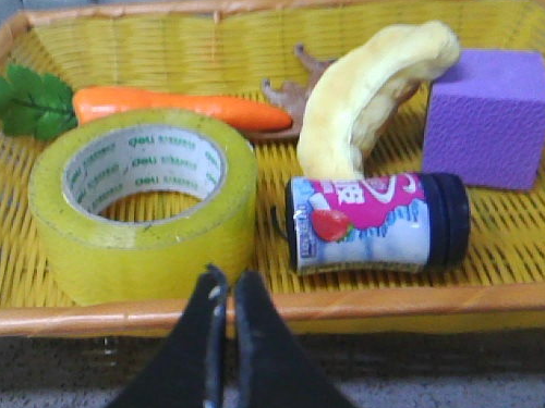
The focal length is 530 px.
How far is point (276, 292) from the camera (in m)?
0.26
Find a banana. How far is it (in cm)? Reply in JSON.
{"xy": [365, 95], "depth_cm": 30.6}
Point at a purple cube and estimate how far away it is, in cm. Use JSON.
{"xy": [485, 115], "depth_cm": 28.8}
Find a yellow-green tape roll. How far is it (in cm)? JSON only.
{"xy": [144, 200], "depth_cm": 32.2}
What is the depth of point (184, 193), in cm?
32.4
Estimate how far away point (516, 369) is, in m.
0.24
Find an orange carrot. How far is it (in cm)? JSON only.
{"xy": [245, 113], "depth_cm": 34.3}
